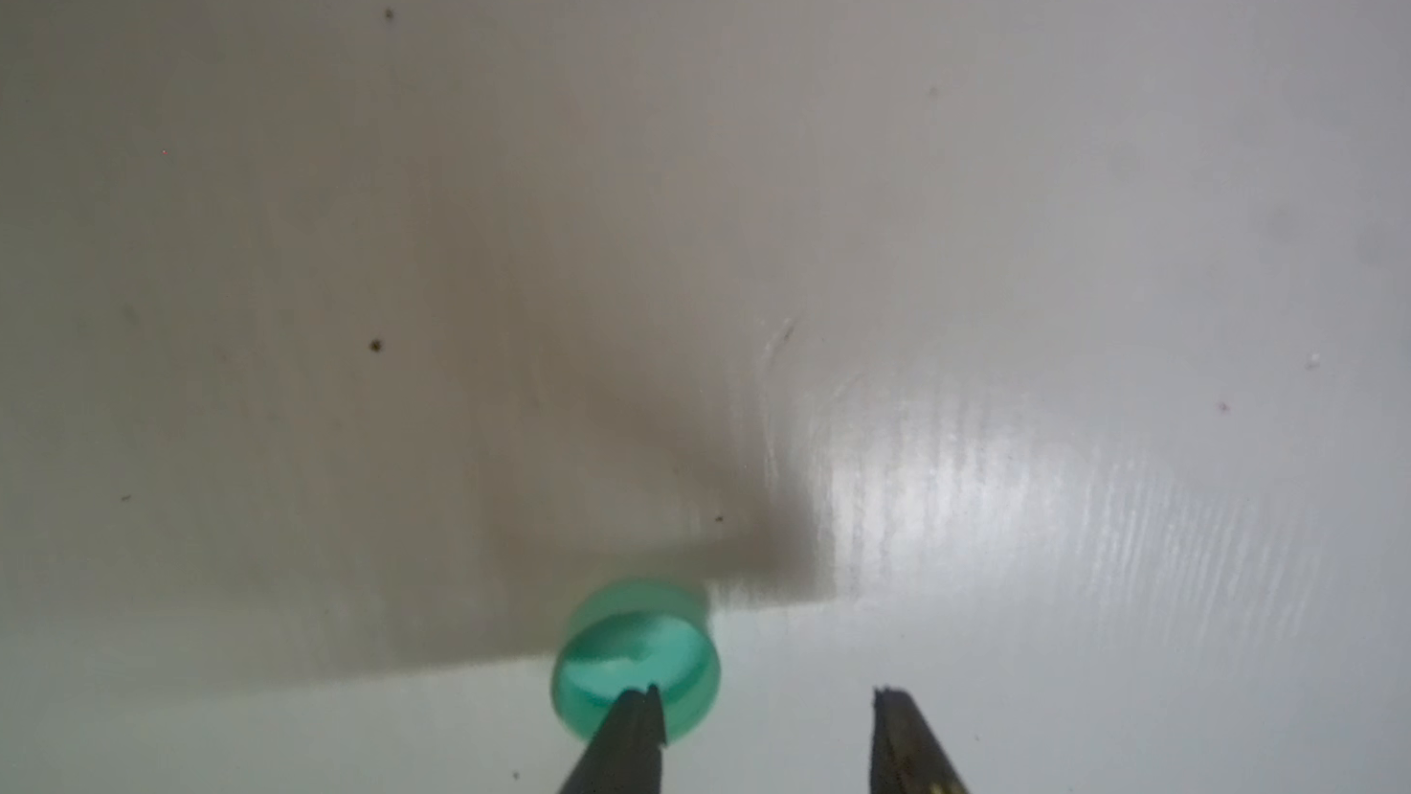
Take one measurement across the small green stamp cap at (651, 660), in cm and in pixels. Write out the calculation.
Physical size ≈ 2.6 cm
Edges: (555, 661), (720, 660)
Apparent size = √((720 − 555)² + (661 − 660)²) = 165 px
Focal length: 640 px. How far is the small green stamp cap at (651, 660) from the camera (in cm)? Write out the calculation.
Depth = focal length × physical size ÷ apparent size = 640 × 2.6 ÷ 165 = 10.1 cm
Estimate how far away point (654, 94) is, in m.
0.08
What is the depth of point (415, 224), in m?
0.08
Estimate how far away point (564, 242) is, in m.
0.09
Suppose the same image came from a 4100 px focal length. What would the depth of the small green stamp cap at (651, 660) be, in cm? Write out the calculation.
Depth = focal length × physical size ÷ apparent size = 4100 × 2.6 ÷ 165 = 64.6 cm
